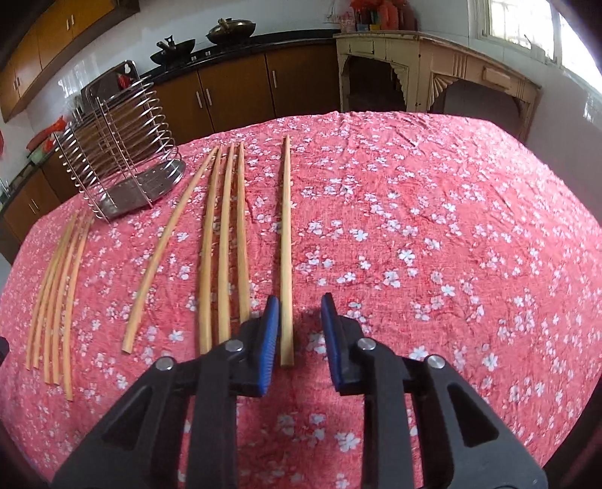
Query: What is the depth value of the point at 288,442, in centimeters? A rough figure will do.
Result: 8 cm
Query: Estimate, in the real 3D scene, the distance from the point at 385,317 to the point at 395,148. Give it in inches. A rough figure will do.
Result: 8 in
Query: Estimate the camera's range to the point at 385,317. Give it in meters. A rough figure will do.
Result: 0.12 m
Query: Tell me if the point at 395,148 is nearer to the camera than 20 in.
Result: yes
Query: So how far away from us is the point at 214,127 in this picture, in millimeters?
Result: 1156 mm
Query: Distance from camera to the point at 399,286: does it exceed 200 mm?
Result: no
